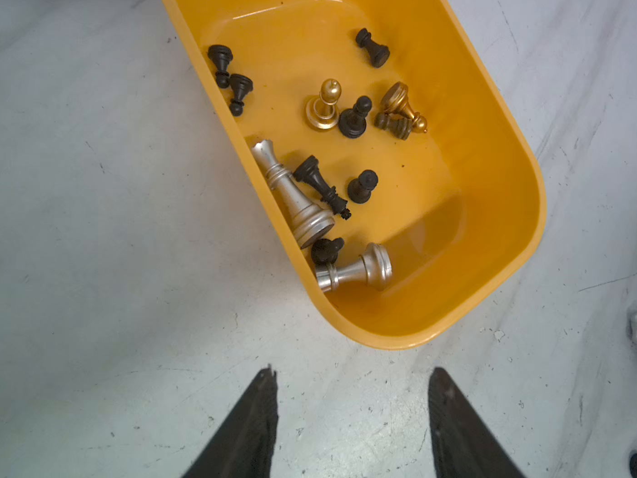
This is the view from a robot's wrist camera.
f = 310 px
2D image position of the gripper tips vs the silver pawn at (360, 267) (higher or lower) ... lower
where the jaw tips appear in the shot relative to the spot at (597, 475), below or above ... above
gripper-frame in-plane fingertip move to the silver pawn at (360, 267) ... 1.1 centimeters to the right, 2.7 centimeters down
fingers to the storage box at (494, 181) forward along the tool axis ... 13.9 centimeters
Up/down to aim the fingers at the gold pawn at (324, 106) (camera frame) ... up
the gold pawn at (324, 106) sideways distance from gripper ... 1.2 centimeters to the left
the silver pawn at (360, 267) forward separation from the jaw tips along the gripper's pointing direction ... 8.9 centimeters
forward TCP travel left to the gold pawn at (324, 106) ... 15.1 centimeters
